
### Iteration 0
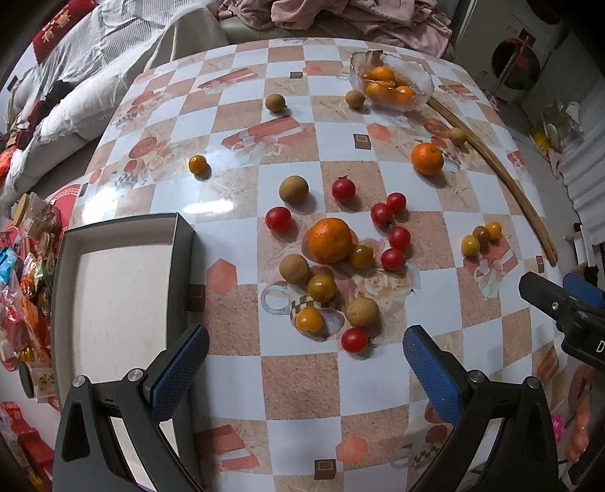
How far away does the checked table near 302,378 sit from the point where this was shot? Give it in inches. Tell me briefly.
About 7.1 inches.

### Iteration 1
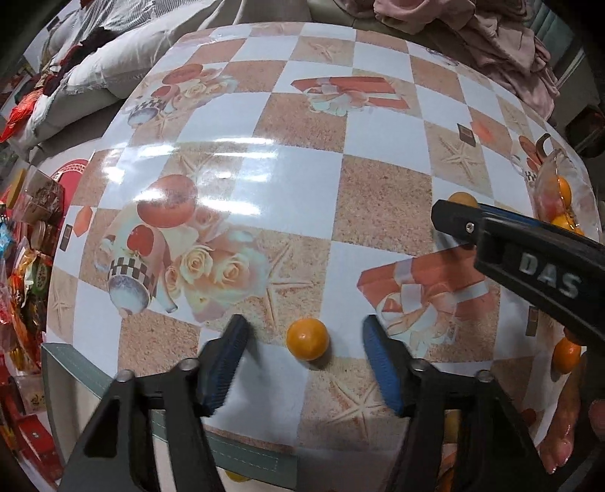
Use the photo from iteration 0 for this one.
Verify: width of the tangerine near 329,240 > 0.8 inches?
Yes

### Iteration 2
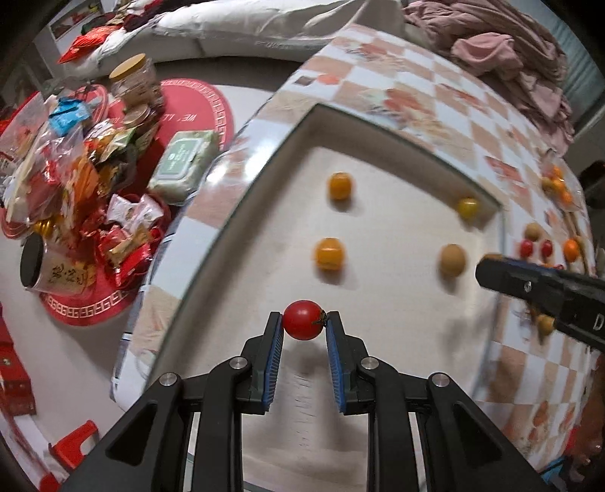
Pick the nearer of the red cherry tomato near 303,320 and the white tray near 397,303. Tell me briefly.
The red cherry tomato.

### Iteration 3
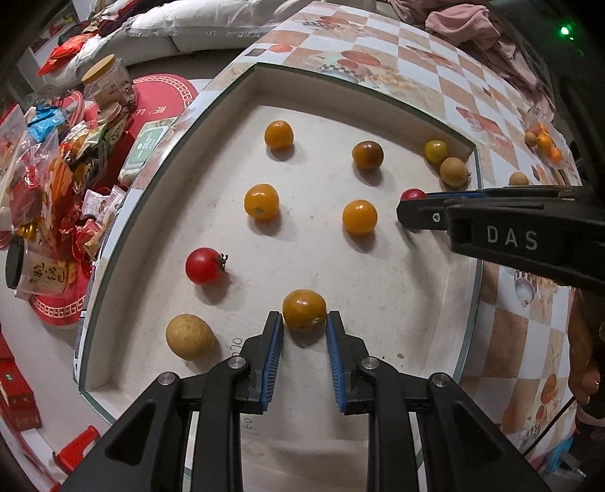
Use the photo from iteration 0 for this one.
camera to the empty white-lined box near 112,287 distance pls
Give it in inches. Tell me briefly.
7.6 inches or so.
